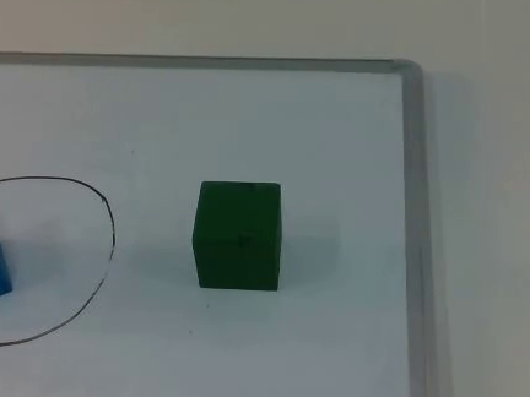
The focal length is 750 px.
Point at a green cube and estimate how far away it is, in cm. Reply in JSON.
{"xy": [238, 235], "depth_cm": 42.5}
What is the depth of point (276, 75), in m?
0.603
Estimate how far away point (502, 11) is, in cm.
65.1
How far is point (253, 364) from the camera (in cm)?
43.1
